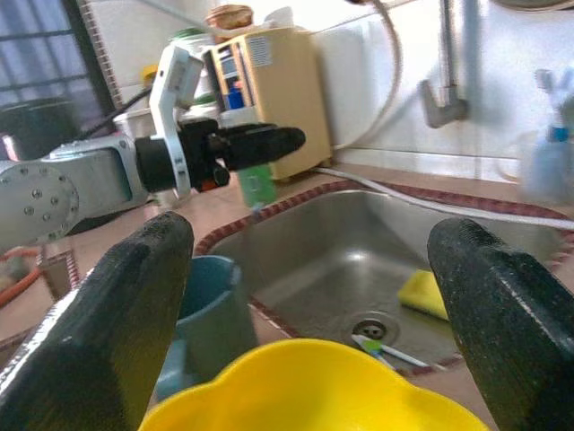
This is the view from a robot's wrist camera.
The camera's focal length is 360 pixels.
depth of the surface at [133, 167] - 0.269 m
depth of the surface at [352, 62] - 0.680 m
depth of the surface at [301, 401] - 0.190 m
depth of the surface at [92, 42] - 1.051 m
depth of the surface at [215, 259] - 0.272 m
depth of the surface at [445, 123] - 0.512 m
